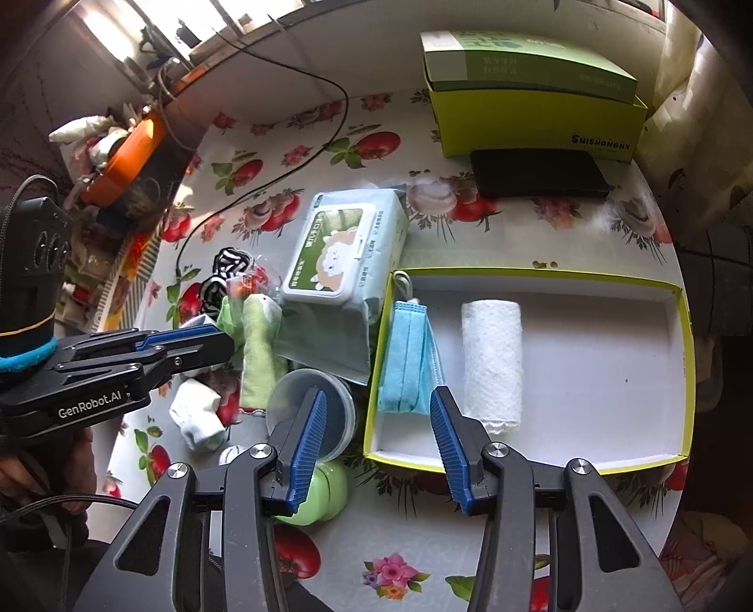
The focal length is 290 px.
Determine the length of the blue face mask. Tell me briefly.

Looks like 83mm.

What distance is there between the yellow-rimmed white tray located at (612, 367) and the green-yellow box located at (532, 99)? Tell me briefly.

I get 276mm.

Is the black phone or the rolled white towel the nearer one? Tell me briefly.

I'd say the rolled white towel.

how wide would u say the blue face mask is
Tell me briefly.

It's about 43mm across.

